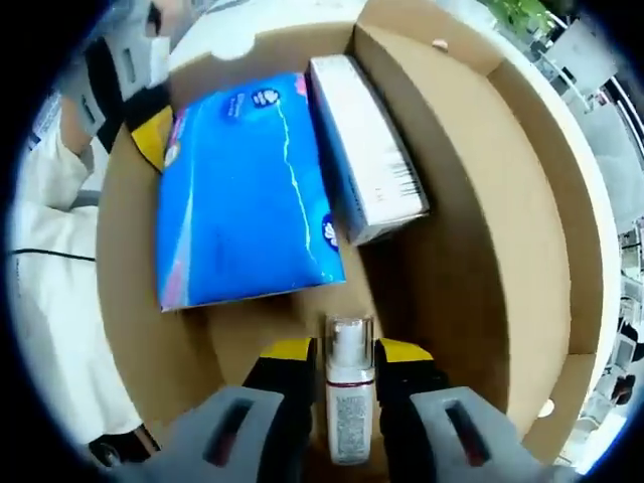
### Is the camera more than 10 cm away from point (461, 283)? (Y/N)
N

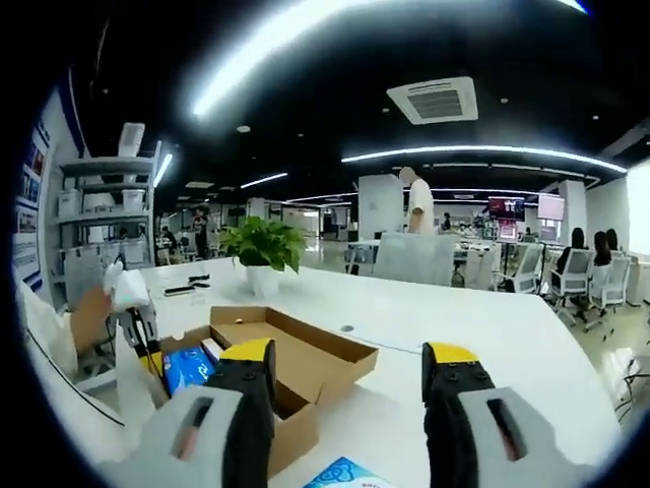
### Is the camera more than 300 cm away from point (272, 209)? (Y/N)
Y

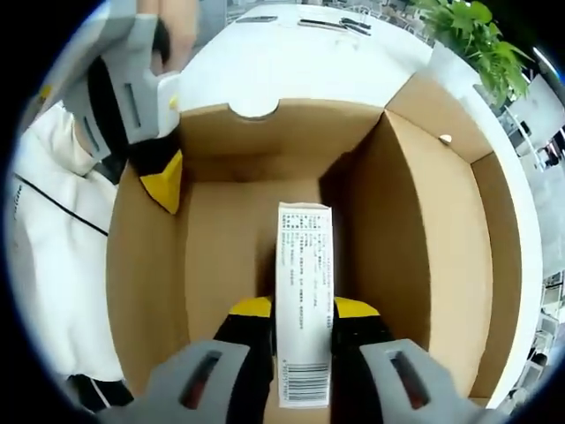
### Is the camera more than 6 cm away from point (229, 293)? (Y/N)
Y

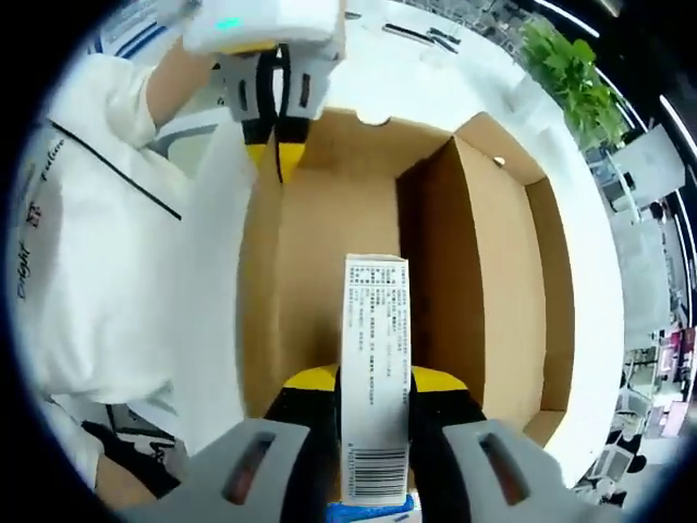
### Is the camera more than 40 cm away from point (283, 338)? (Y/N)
N

